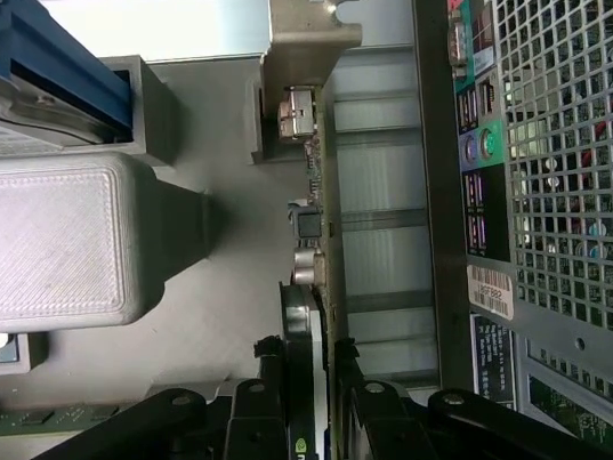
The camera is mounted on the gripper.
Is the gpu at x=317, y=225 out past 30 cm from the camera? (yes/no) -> No
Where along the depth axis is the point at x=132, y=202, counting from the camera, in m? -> 0.072 m
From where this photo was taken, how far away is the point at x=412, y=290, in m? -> 0.222 m
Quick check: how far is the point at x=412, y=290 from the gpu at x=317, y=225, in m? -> 0.096 m
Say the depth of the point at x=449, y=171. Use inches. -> 8.0 in
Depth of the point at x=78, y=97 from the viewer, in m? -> 0.124 m
